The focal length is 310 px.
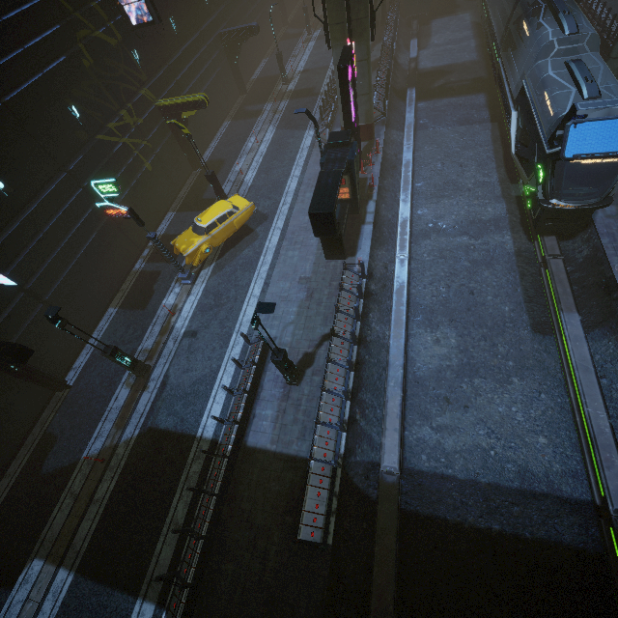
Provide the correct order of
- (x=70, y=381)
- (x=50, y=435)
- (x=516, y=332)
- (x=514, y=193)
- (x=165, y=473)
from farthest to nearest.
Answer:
(x=514, y=193) → (x=70, y=381) → (x=50, y=435) → (x=516, y=332) → (x=165, y=473)

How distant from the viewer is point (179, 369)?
14.7m

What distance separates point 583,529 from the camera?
31.4ft

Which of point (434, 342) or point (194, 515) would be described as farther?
point (434, 342)

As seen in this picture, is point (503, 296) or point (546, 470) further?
point (503, 296)

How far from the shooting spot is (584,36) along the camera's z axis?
23.0 metres

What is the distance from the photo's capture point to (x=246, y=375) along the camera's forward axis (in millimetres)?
13141

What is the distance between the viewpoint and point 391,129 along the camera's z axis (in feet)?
74.9

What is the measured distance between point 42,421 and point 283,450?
39.7 feet

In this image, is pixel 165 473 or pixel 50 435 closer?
pixel 165 473

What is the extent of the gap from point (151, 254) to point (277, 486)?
1606 cm

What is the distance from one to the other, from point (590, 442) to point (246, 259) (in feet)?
55.0

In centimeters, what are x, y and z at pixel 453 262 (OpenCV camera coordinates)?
(746, -242, 1596)

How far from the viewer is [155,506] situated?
11594 millimetres

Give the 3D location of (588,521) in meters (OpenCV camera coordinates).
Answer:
(8.74, 6.65, 9.66)

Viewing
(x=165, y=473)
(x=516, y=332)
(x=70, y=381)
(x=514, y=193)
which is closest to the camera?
(x=165, y=473)

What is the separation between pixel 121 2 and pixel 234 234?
13.6m

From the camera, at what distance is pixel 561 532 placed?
9.66 metres

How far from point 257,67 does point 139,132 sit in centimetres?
2174

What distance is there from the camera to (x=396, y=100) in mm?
25141

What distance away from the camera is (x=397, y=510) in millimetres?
10258

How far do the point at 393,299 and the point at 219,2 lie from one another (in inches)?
1237

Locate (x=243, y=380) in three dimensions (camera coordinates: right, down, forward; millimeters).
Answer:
(-2767, 3054, 13117)
